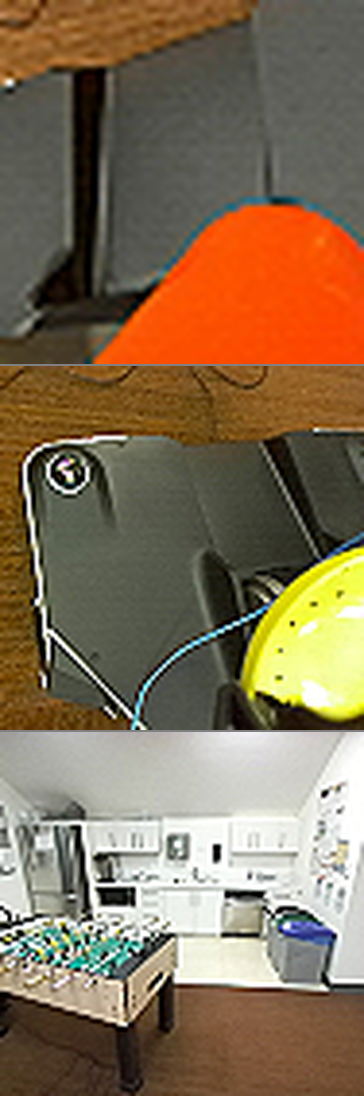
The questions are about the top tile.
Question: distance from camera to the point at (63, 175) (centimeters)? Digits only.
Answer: 57.2

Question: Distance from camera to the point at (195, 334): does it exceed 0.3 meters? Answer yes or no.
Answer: No

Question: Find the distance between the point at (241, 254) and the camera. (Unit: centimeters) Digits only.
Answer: 15.5

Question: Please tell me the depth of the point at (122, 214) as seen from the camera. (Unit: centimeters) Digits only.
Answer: 56.7

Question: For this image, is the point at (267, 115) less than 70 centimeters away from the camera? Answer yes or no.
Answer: Yes

